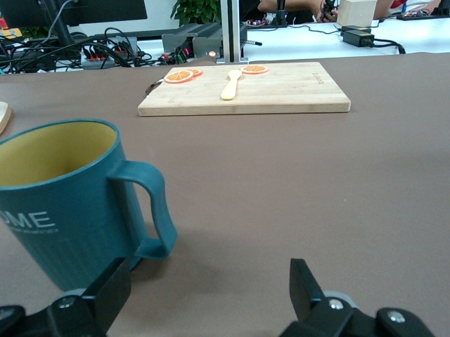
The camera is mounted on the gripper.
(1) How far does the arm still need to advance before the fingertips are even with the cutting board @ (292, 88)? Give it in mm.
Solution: 316 mm
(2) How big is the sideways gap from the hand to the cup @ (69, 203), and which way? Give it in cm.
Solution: 7.4 cm to the left
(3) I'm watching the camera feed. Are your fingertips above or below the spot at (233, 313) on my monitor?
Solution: above
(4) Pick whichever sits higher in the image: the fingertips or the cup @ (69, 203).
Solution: the cup @ (69, 203)
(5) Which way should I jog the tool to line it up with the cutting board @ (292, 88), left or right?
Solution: right
